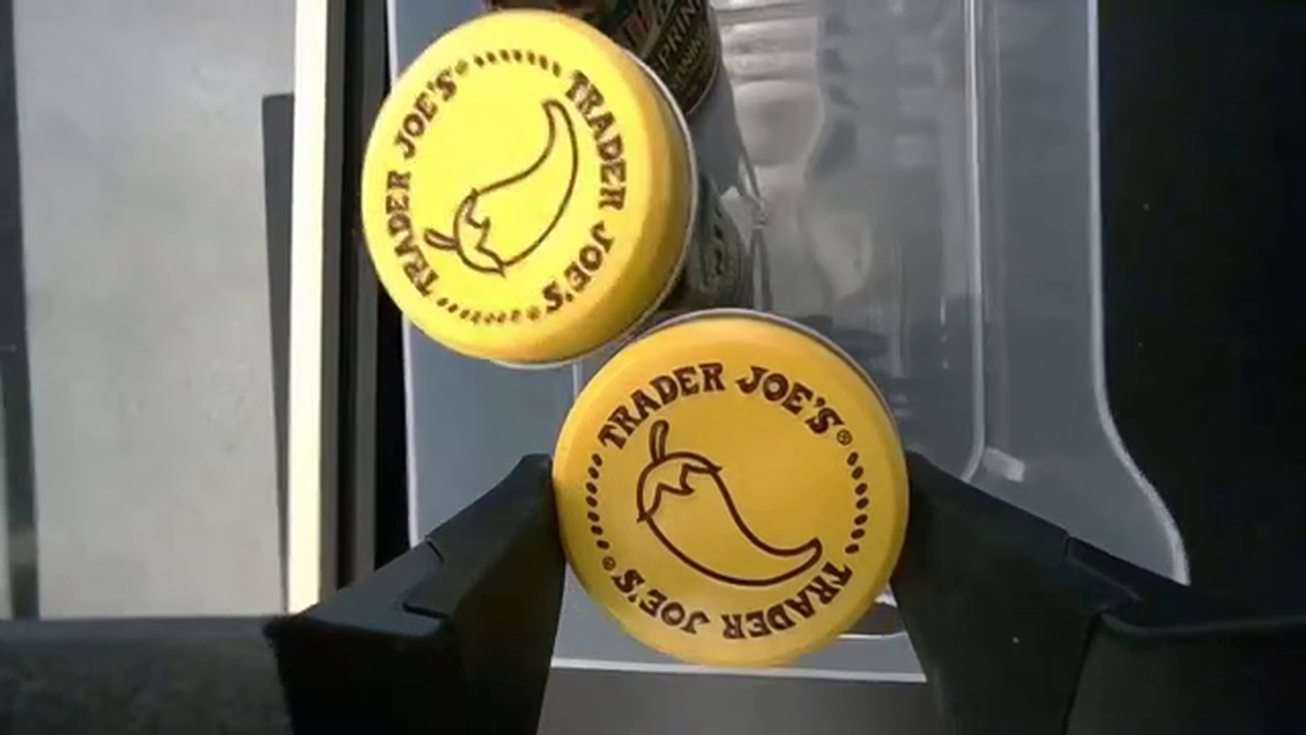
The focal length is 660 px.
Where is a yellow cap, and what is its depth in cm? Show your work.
Location: (731, 468)
Edge pixels: (640, 339), (823, 644)
Apparent size = √((823 − 640)² + (644 − 339)²) = 356 px
Physical size ≈ 4.5 cm
Distance = focal length × physical size / apparent size = 660 × 4.5 / 356 = 8.3 cm
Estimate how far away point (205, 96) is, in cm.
22.5
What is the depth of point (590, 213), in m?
0.077
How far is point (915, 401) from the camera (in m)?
0.187
